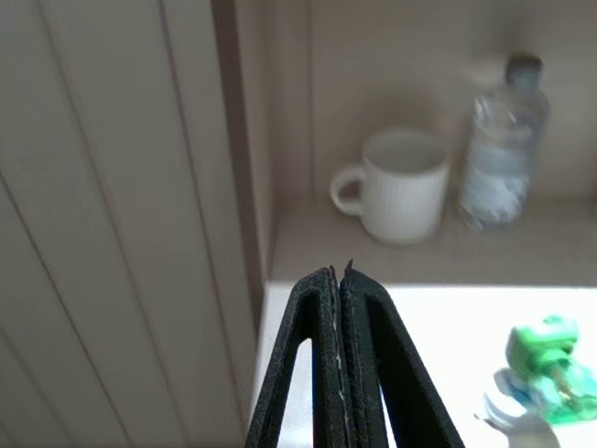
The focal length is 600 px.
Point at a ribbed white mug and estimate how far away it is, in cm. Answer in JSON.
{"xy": [404, 166], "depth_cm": 64.5}
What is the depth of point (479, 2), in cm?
54.1
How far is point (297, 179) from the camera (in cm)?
69.8
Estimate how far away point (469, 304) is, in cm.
59.6
